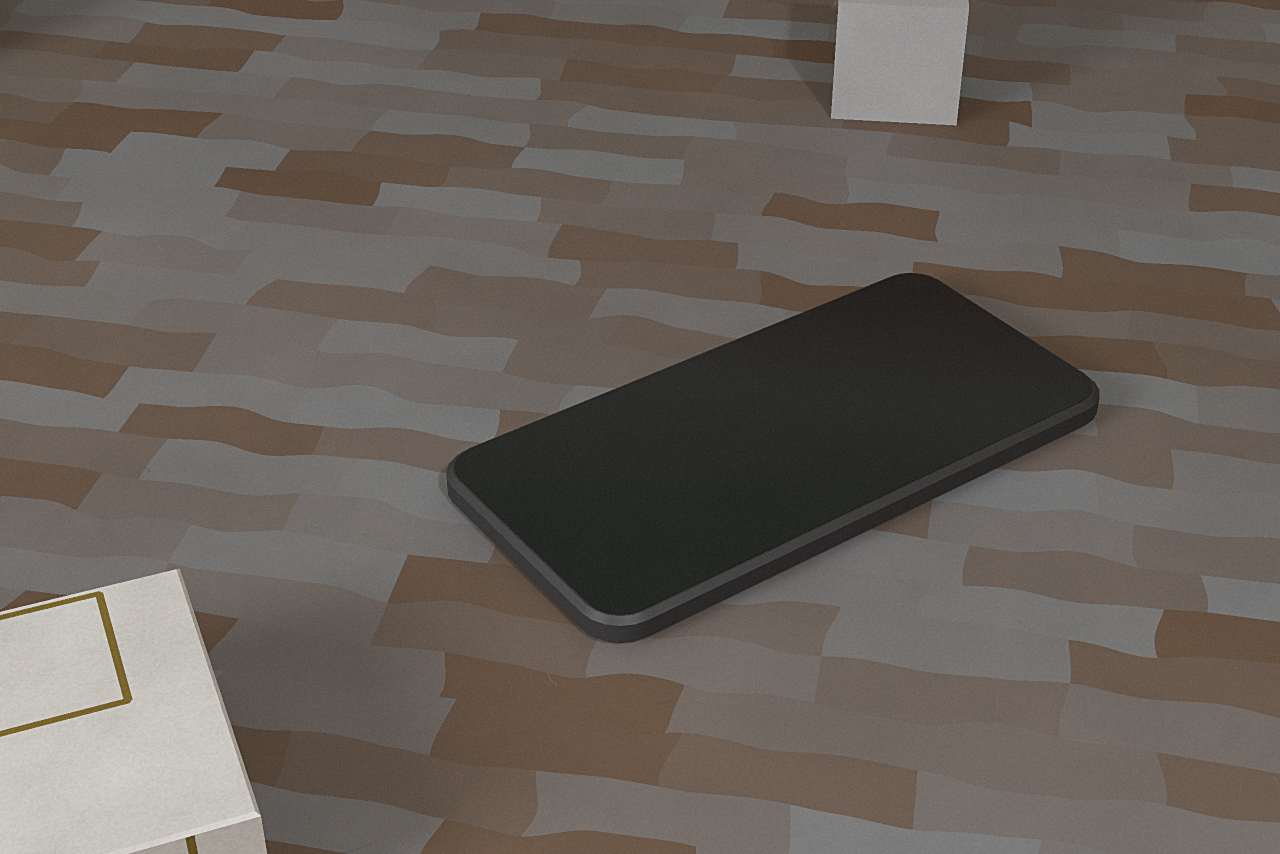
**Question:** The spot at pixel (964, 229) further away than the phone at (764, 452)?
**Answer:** Yep

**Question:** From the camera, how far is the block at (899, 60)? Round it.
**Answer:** Around 63 centimeters

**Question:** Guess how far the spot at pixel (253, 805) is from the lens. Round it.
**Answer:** Around 36 centimeters

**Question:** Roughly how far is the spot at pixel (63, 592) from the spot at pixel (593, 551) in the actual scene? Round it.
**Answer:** Around 12 centimeters

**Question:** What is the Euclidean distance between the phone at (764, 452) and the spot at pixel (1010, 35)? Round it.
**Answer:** Around 27 centimeters

